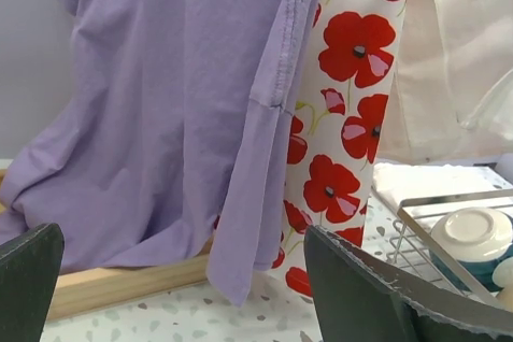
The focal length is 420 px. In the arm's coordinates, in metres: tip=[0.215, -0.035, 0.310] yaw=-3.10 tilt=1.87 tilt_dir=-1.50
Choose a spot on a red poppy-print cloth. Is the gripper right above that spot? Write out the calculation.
Red poppy-print cloth: at (360, 13)
Where the gripper would land: below the picture
Error right in the picture ≈ 0.124 m
Error up in the picture ≈ 0.218 m
Picture right, in the arm's axes = (cos(yaw), sin(yaw)) = (cos(-3.10), sin(-3.10)) = (-0.999, -0.042)
Picture up, in the arm's axes = (-sin(yaw), cos(yaw)) = (0.042, -0.999)
Move = error right × picture right + error up × picture up = 0.124 × (-0.999, -0.042) + 0.218 × (0.042, -0.999) = (-0.115, -0.223) m
Target = tip + move = (0.215, -0.035) + (-0.115, -0.223) = (0.100, -0.258) m
Distance to move = √((-0.115)² + (-0.223)²) = 0.251 m
Lined up (within 0.02 m)? 0.251 ≥ 0.02, so no
